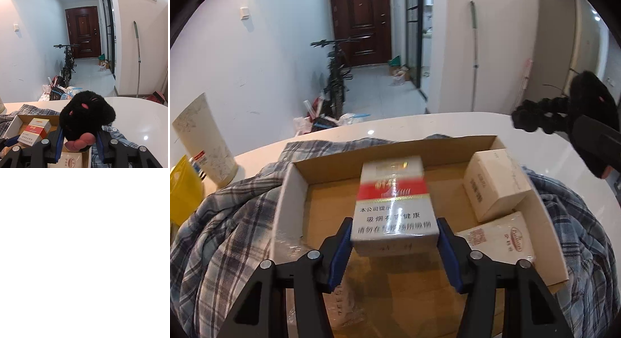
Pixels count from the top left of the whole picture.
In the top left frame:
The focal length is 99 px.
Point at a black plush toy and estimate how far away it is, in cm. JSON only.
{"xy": [86, 114], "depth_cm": 9.4}
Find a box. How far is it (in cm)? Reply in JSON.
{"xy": [14, 127], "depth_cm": 25.4}
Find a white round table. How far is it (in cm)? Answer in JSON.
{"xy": [151, 123], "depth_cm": 24.3}
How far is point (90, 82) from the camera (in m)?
2.096
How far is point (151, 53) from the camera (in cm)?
98.7
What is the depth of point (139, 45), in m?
0.976
